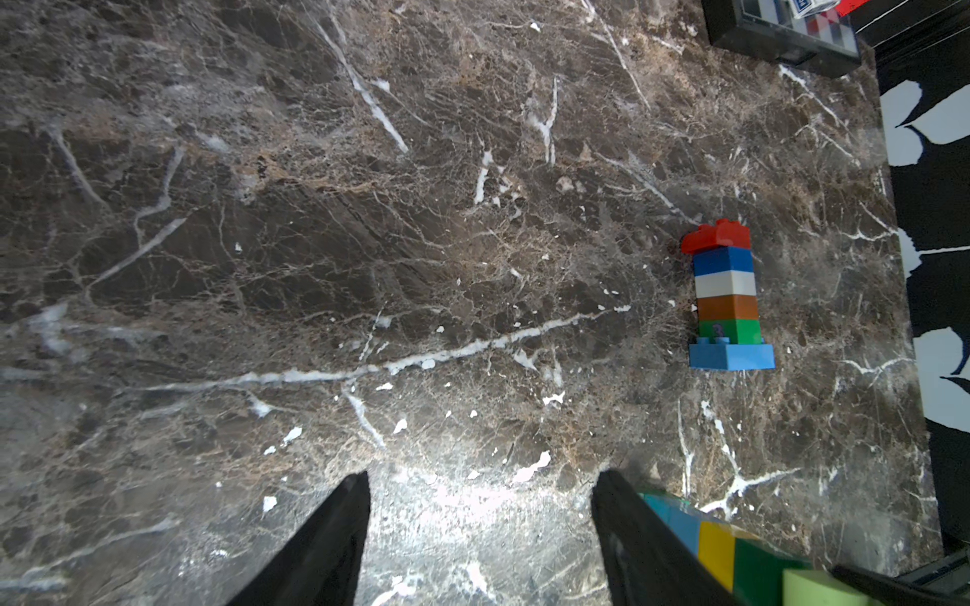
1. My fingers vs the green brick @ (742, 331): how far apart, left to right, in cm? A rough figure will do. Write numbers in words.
right twenty-two centimetres
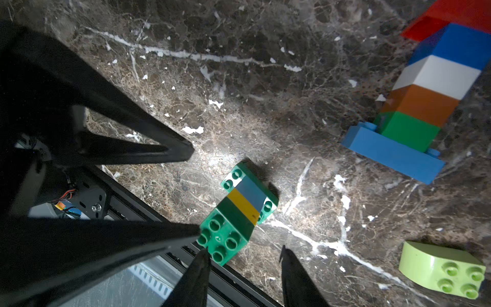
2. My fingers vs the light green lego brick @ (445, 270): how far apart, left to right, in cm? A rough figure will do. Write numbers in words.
right eighteen centimetres
